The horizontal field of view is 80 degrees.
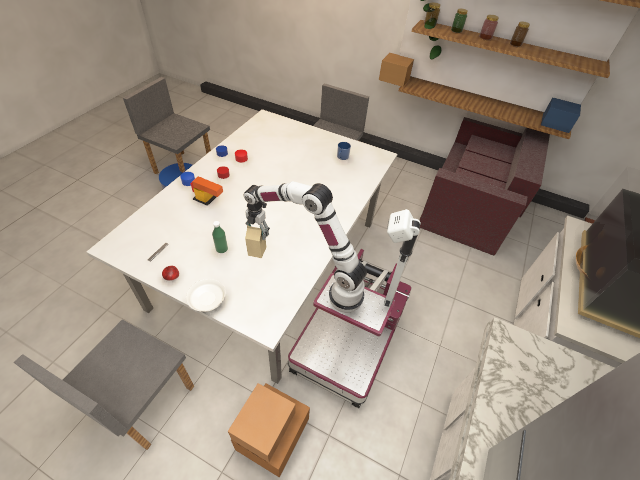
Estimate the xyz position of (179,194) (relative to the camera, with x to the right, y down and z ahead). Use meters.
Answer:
(-0.938, -0.304, 2.527)

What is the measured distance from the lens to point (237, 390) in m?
2.42

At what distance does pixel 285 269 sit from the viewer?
2163 millimetres

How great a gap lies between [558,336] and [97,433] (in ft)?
8.67

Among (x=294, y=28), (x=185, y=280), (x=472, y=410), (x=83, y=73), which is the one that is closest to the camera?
(x=472, y=410)

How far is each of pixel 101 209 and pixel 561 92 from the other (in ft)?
13.26

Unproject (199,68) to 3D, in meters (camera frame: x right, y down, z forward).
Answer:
(-1.526, -2.172, 4.794)

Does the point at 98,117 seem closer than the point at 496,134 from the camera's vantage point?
No

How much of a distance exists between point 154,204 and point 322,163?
1.21 meters

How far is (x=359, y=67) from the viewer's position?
150.60 inches

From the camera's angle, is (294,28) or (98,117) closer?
(294,28)

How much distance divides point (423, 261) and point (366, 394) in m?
1.38

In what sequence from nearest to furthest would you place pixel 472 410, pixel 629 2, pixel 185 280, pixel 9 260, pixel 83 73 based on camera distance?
pixel 472 410, pixel 185 280, pixel 629 2, pixel 9 260, pixel 83 73

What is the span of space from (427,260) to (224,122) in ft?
9.34

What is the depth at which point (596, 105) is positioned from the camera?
122.62 inches

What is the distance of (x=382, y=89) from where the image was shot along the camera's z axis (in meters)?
3.87

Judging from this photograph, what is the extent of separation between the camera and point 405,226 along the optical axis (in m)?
1.37

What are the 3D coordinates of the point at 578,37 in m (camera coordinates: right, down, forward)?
(1.896, -1.485, 2.777)

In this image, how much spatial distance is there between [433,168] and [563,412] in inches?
131.88

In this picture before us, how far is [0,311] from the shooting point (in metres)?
2.70

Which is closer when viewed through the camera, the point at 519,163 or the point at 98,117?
the point at 519,163

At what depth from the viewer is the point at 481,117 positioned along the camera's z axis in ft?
11.81

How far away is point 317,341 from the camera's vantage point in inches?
95.29
